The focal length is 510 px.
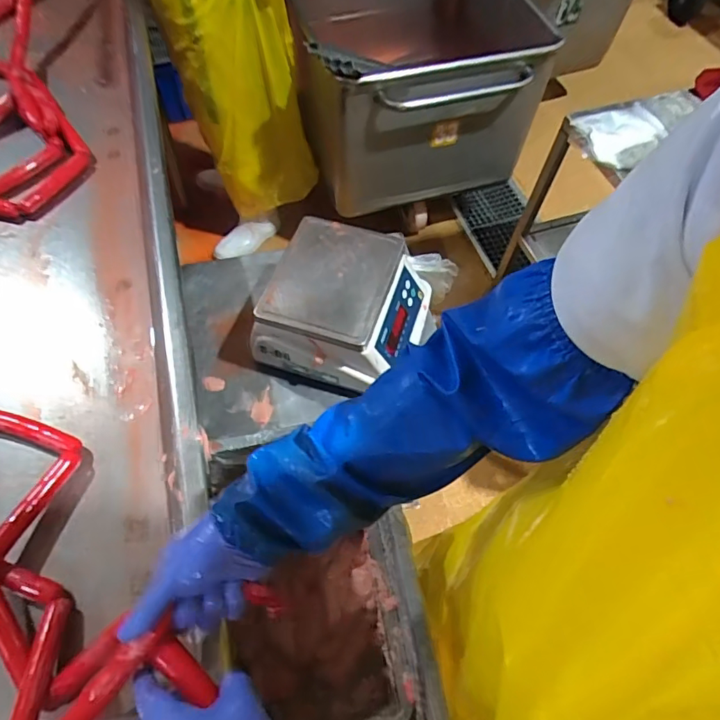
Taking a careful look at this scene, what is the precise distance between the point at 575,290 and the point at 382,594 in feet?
1.902

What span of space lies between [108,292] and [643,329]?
0.698 m

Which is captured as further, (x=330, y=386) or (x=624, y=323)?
(x=330, y=386)

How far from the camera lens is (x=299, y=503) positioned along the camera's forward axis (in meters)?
0.426

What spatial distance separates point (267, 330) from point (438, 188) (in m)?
1.120

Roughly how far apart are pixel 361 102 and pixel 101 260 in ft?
2.764

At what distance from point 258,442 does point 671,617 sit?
557 millimetres

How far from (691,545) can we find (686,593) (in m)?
0.020

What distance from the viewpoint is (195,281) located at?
919mm

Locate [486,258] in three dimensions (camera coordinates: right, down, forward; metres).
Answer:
(0.484, -0.389, 1.940)

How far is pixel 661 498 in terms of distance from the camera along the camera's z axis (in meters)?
0.227

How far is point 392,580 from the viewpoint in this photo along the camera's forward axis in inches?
28.22

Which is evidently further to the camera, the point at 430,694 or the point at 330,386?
the point at 330,386

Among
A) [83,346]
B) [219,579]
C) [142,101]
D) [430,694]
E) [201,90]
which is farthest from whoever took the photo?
[201,90]

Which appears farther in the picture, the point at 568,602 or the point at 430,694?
the point at 430,694

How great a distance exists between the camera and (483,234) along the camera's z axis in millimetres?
1909

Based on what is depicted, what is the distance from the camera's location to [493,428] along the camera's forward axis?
40.4 centimetres

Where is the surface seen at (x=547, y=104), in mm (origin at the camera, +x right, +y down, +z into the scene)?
(867, -1183, 2353)

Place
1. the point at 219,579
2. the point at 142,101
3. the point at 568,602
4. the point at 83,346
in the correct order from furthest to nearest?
the point at 142,101, the point at 83,346, the point at 219,579, the point at 568,602

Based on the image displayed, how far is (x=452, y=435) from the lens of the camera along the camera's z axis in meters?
0.414

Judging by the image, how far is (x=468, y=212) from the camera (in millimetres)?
1953

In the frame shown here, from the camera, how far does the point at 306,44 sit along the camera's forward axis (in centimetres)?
117.1

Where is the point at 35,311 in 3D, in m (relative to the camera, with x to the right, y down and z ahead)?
(-0.460, -0.069, 0.719)
